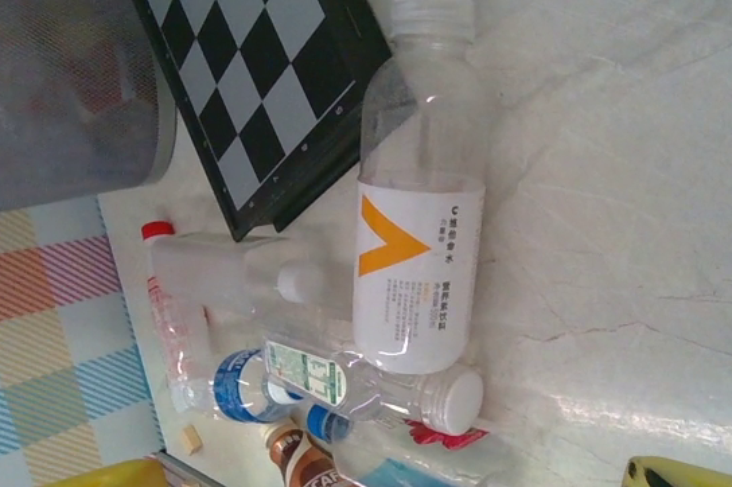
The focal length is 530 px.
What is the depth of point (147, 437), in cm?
82.8
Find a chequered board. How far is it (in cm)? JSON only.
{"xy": [252, 49], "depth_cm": 33.6}
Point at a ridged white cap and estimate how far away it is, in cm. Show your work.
Pixel: (440, 15)
Edge pixels: (391, 12), (473, 18)
Apparent span = √((473 - 391)² + (18 - 12)²) = 82 px
True span ≈ 3.8 cm
Distance from the camera = focal length × true span / apparent span = 530 × 3.8 / 82 = 24.6 cm
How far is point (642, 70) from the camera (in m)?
0.222
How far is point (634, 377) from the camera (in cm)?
25.9
